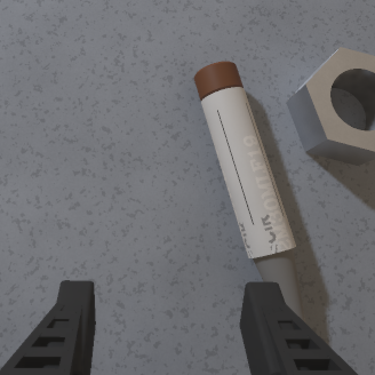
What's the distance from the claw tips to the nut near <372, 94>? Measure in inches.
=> 5 inches
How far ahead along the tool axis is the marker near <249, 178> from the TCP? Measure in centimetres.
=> 4 centimetres
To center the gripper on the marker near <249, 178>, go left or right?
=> right
